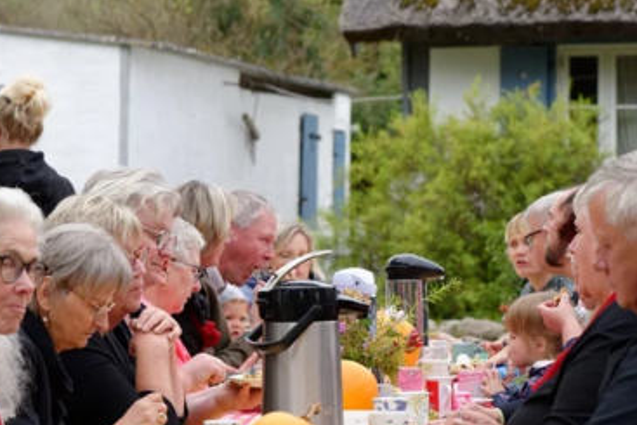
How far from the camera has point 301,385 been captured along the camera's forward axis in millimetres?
4448

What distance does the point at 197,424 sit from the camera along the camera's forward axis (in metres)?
5.40

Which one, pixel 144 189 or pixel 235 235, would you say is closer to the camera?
pixel 144 189

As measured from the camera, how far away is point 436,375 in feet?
20.9

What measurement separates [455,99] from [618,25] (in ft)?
5.74

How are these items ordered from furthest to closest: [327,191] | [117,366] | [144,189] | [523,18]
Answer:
[327,191], [523,18], [144,189], [117,366]

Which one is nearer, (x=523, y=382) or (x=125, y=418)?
(x=125, y=418)

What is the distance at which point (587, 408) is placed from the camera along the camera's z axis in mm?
4241

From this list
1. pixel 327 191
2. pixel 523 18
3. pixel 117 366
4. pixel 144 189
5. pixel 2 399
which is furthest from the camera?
pixel 327 191

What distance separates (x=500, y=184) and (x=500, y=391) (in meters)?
8.59

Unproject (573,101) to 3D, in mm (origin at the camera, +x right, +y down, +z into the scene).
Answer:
(2426, -1057, 17085)

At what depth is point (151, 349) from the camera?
16.4 feet

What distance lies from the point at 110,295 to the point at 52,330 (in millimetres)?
169

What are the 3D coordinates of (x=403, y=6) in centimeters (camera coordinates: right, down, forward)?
(80, -194, 1699)

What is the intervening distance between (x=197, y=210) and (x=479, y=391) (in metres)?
1.41

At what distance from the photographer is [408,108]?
1713 cm

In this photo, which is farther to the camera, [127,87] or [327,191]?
[327,191]

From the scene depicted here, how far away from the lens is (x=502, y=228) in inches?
563

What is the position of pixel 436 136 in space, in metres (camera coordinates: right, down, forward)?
(0.99, -0.64, 15.04)

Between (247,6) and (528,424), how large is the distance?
78.1ft

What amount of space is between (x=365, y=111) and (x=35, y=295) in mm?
26408

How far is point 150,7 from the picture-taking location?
2675 centimetres

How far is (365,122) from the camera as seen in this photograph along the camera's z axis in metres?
30.3
